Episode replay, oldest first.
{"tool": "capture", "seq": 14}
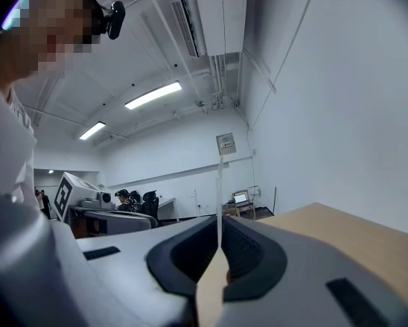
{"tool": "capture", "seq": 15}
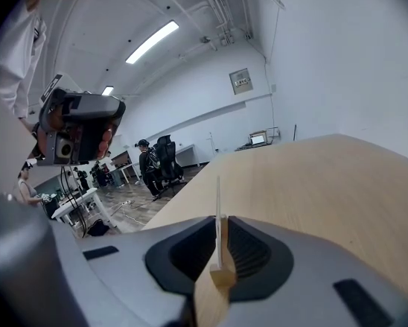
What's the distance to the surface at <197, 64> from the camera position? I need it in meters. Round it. Estimated at 2.4 m.
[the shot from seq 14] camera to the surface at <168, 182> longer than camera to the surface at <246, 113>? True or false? True
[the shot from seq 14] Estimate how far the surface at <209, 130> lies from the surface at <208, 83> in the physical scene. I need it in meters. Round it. I get 1.2 m.
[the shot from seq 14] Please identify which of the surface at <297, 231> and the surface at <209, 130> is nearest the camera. the surface at <297, 231>
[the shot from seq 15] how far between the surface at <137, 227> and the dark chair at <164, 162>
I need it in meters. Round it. 1.2 m or so.
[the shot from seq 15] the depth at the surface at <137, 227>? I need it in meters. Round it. Roughly 1.6 m from the viewpoint.
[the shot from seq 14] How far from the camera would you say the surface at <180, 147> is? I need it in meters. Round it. It's roughly 3.2 m from the lens.
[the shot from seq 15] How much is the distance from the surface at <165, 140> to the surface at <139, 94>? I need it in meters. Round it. Just about 2.9 m.
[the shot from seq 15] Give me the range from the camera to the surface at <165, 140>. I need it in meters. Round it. The depth is 2.0 m.
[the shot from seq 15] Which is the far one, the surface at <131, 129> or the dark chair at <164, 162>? The more distant is the surface at <131, 129>.
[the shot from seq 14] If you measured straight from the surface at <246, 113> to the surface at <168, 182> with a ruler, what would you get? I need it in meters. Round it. 2.9 m
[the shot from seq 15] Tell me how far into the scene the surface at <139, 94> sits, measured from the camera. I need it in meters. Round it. It's about 3.4 m away.
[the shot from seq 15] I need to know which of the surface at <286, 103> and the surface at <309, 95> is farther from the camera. The surface at <286, 103> is farther.
